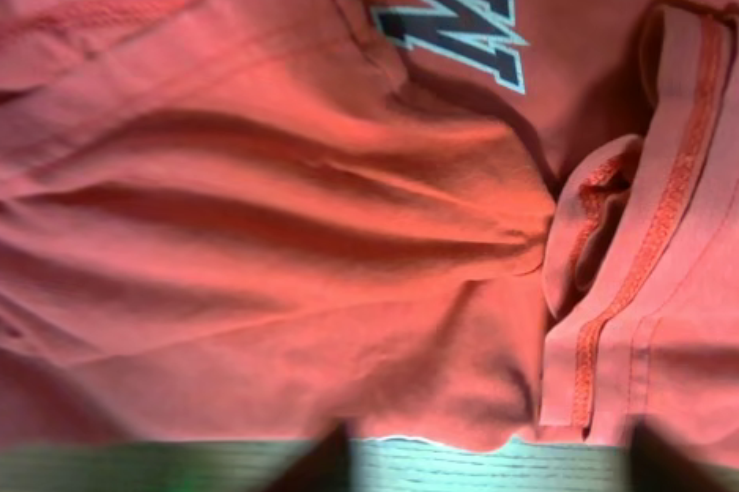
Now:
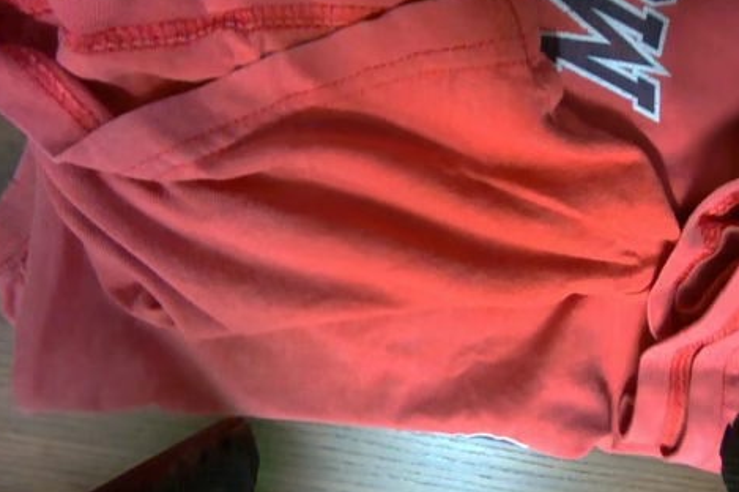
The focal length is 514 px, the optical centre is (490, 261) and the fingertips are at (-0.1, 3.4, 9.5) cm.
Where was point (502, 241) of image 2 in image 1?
[380, 231]
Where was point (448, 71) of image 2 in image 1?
[282, 57]
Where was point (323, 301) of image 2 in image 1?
[202, 312]
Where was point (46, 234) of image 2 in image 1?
out of view
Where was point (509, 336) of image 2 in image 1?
[411, 331]
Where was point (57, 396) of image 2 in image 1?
out of view
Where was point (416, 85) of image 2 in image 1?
[258, 76]
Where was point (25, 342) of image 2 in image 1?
out of view
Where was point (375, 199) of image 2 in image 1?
[242, 200]
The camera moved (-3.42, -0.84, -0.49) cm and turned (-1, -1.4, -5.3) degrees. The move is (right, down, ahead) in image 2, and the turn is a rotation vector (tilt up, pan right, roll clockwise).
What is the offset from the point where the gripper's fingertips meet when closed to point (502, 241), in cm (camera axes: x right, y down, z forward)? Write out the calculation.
Match in image 1: (380, 231)
Lens distortion: small
With the camera's turn undone = (380, 231) rotated by (1, 1.4, 5.3) degrees = (397, 213)
Shift in x = 397 - 502 = -105 px
Pixels from centre = 397 - 490 = -93 px
Depth = (focal length * move right - pixels from centre * move ahead) / shift = (514 * (-3.42) - (-93) * (-0.49)) / (-105) = (-1757.88 - 45.57) / (-105) = -1803.45 / (-105) = 17.2 cm
Right of the camera = (x - centre x) * depth / focal length = (502 - 490) * 17.2 / 514 = 0.4 cm
Down from the camera = (y - centre y) * depth / focal length = (241 - 261) * 17.2 / 514 = -0.7 cm
Offset = (right, down, depth) - fingertips = (0.4, -0.7, 17.2) - (-0.1, 3.4, 9.5) = (0.5, -4.1, 7.7) cm
Between the fingers? no
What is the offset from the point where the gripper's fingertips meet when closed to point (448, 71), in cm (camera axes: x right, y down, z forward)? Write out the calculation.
Match in image 1: (282, 57)
Lens distortion: small
With the camera's turn undone = (282, 57) rotated by (1, 1.4, 5.3) degrees = (315, 31)
Shift in x = 315 - 448 = -133 px
Pixels from centre = 315 - 490 = -175 px
Depth = (focal length * move right - pixels from centre * move ahead) / shift = (514 * (-3.42) - (-175) * (-0.49)) / (-133) = (-1757.88 - 85.75) / (-133) = -1843.63 / (-133) = 13.9 cm
Right of the camera = (x - centre x) * depth / focal length = (448 - 490) * 13.9 / 514 = -1.1 cm
Down from the camera = (y - centre y) * depth / focal length = (71 - 261) * 13.9 / 514 = -5.1 cm
Offset = (right, down, depth) - fingertips = (-1.1, -5.1, 13.9) - (-0.1, 3.4, 9.5) = (-1.0, -8.5, 4.4) cm
Between the fingers? no
